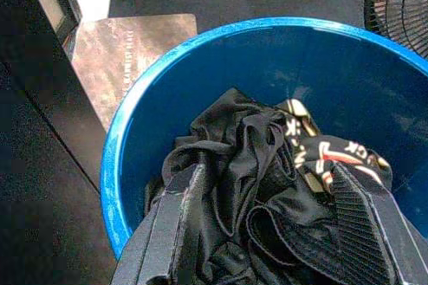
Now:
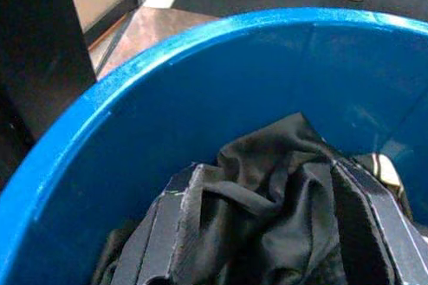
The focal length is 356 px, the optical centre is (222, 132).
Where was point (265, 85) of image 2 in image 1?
[207, 77]
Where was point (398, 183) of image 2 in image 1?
[305, 113]
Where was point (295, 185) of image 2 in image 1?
[240, 132]
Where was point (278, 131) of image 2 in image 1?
[223, 102]
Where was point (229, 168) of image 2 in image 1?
[200, 134]
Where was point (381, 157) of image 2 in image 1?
[293, 101]
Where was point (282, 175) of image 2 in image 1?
[232, 129]
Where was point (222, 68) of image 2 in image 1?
[179, 76]
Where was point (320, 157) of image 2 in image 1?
[252, 111]
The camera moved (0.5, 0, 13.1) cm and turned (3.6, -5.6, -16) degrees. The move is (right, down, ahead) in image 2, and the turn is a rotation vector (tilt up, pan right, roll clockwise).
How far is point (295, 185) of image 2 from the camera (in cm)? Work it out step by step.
Same point in image 1: (240, 132)
Lens distortion: small
With the camera's turn undone = (240, 132) rotated by (-3.6, 5.6, 16) degrees = (271, 164)
Disparity in x = 271 - 295 = -24 px
Pixels from centre = 271 - 222 = 49 px
Depth = (focal length * move right - pixels from centre * move ahead) / disparity = (356 * 0.5 - 49 * 13.1) / (-24) = (178 - 641.9) / (-24) = -463.9 / (-24) = 19.3 cm
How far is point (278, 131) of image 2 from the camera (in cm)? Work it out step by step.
Same point in image 1: (223, 102)
Lens distortion: small
With the camera's turn undone = (223, 102) rotated by (-3.6, 5.6, 16) degrees = (263, 130)
Disparity in x = 263 - 278 = -15 px
Pixels from centre = 263 - 222 = 41 px
Depth = (focal length * move right - pixels from centre * move ahead) / disparity = (356 * 0.5 - 41 * 13.1) / (-15) = (178 - 537.1) / (-15) = -359.1 / (-15) = 23.9 cm
